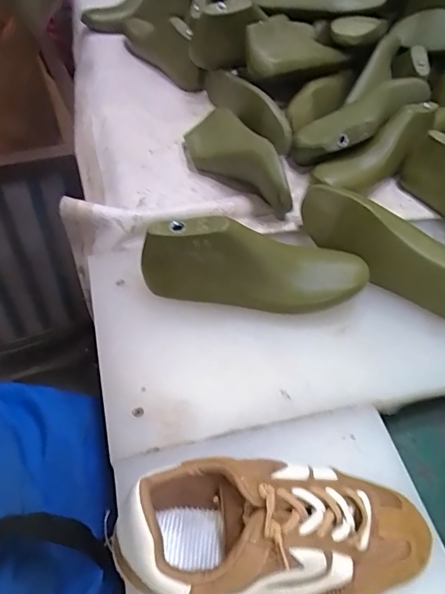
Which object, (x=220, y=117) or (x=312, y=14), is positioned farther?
(x=312, y=14)

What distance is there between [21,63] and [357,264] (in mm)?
870

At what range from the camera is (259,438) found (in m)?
0.387

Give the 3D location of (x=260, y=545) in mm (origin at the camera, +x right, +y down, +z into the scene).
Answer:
(24, 155, 274)

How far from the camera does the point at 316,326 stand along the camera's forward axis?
462 millimetres

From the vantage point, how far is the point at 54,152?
0.667 m

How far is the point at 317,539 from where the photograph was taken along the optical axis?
11.42 inches

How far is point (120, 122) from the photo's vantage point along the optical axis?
2.262 ft

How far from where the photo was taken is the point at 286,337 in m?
0.445

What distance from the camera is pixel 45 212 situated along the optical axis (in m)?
0.747

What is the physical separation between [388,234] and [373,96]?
32.8cm

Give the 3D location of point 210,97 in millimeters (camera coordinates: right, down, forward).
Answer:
(-20, -329, 723)

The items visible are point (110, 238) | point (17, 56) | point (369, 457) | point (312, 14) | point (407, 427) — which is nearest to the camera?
point (369, 457)

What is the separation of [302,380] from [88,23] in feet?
2.527

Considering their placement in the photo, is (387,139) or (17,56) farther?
(17,56)

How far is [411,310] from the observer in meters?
0.486

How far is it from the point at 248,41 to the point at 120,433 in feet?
1.823

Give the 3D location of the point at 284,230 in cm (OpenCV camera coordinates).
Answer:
(7.8, -8.4, 55.6)

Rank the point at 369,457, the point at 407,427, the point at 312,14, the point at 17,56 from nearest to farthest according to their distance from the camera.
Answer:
the point at 369,457
the point at 407,427
the point at 312,14
the point at 17,56

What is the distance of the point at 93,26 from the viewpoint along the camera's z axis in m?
0.818

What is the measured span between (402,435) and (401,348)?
8.8 cm

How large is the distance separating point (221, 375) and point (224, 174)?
12.02 inches

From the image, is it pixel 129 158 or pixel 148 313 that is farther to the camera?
pixel 129 158
